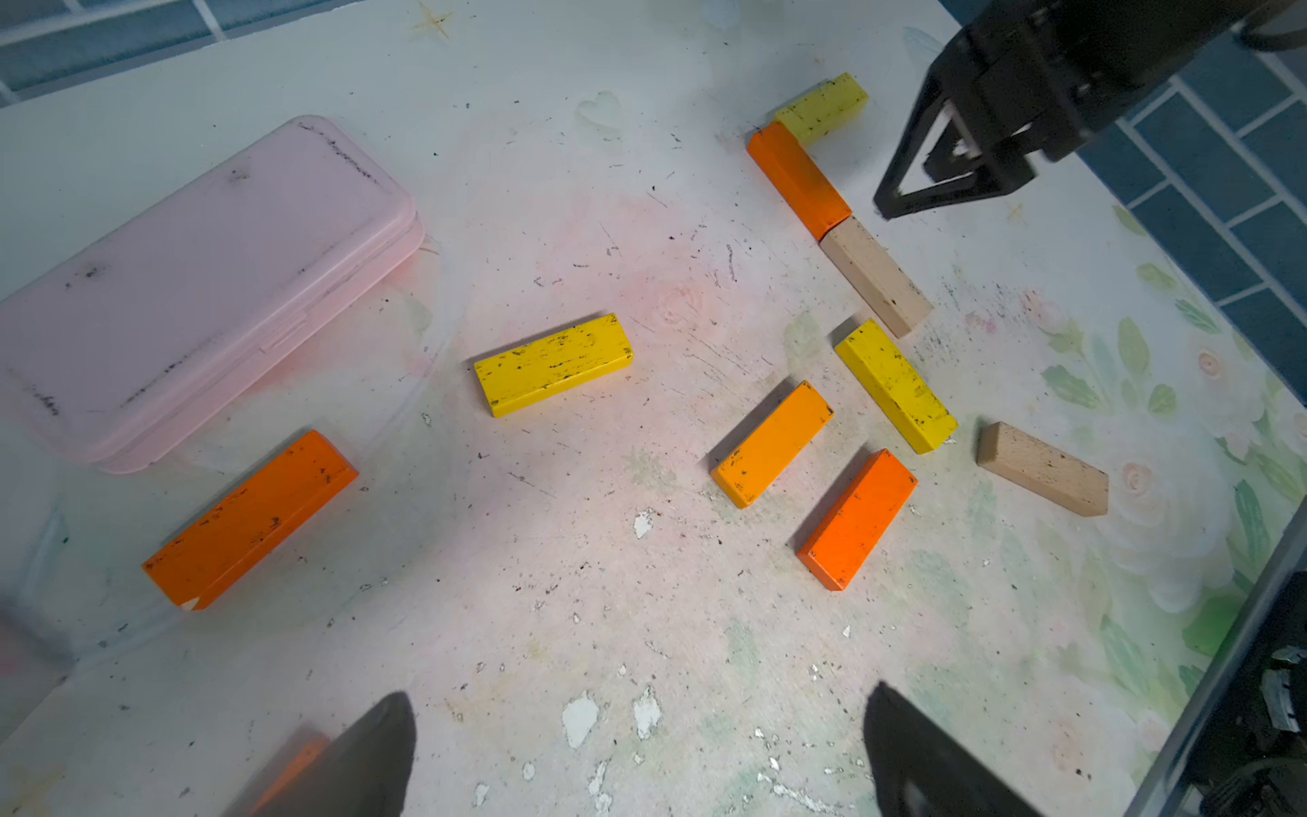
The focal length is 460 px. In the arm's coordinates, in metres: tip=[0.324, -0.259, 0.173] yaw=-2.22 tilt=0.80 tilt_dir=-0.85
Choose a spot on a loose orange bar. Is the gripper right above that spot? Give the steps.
Loose orange bar: pixel (251, 520)
Going straight down, the gripper lands at: (580, 632)
Gap right in the picture ≈ -0.159 m
Gap up in the picture ≈ 0.051 m
Picture right, in the arm's axes = (cos(yaw), sin(yaw)) = (cos(-2.22), sin(-2.22)) = (-0.605, -0.797)
Picture up, in the arm's axes = (-sin(yaw), cos(yaw)) = (0.797, -0.605)
Move = gap right × picture right + gap up × picture up = -0.159 × (-0.605, -0.797) + 0.051 × (0.797, -0.605) = (0.137, 0.096) m
New position = tip + move = (0.324, -0.259) + (0.137, 0.096) = (0.461, -0.163) m
Distance to move = √(0.137² + 0.096²) = 0.167 m
Lined up (within 0.02 m)? 0.167 ≥ 0.02, so no
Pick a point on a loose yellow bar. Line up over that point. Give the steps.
Loose yellow bar: pixel (553, 365)
Going straight down, the gripper lands at: (580, 632)
Gap right in the picture ≈ -0.021 m
Gap up in the picture ≈ 0.136 m
Picture right, in the arm's axes = (cos(yaw), sin(yaw)) = (cos(-2.22), sin(-2.22)) = (-0.605, -0.797)
Picture up, in the arm's axes = (-sin(yaw), cos(yaw)) = (0.797, -0.605)
Move = gap right × picture right + gap up × picture up = -0.021 × (-0.605, -0.797) + 0.136 × (0.797, -0.605) = (0.121, -0.066) m
New position = tip + move = (0.324, -0.259) + (0.121, -0.066) = (0.445, -0.325) m
Distance to move = √(0.121² + (-0.066)²) = 0.138 m
Lined up before the move (within 0.02 m)? 0.138 ≥ 0.02, so no
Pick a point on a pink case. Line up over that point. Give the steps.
Pink case: pixel (197, 284)
Going straight down, the gripper lands at: (580, 632)
Gap right in the picture ≈ -0.195 m
Gap up in the picture ≈ 0.156 m
Picture right, in the arm's axes = (cos(yaw), sin(yaw)) = (cos(-2.22), sin(-2.22)) = (-0.605, -0.797)
Picture up, in the arm's axes = (-sin(yaw), cos(yaw)) = (0.797, -0.605)
Move = gap right × picture right + gap up × picture up = -0.195 × (-0.605, -0.797) + 0.156 × (0.797, -0.605) = (0.242, 0.061) m
New position = tip + move = (0.324, -0.259) + (0.242, 0.061) = (0.566, -0.198) m
Distance to move = √(0.242² + 0.061²) = 0.250 m
Lined up before the move (within 0.02 m)? 0.250 ≥ 0.02, so no
